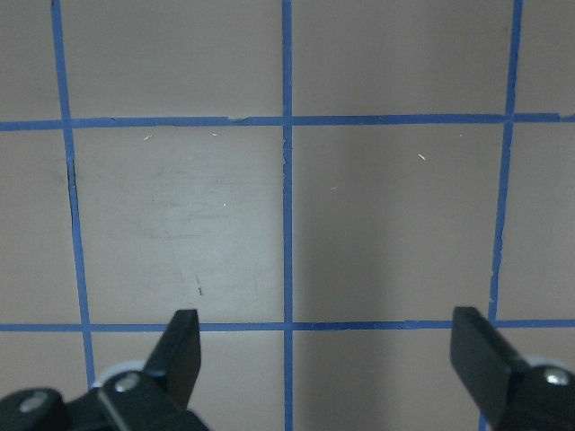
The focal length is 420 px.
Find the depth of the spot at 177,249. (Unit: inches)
approx. 19.0 inches
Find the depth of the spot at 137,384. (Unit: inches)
approx. 3.8 inches
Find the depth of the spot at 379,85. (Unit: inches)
approx. 17.7 inches
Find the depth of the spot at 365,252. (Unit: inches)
approx. 18.9 inches
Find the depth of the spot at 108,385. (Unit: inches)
approx. 3.8 inches
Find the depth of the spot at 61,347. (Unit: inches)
approx. 19.8 inches
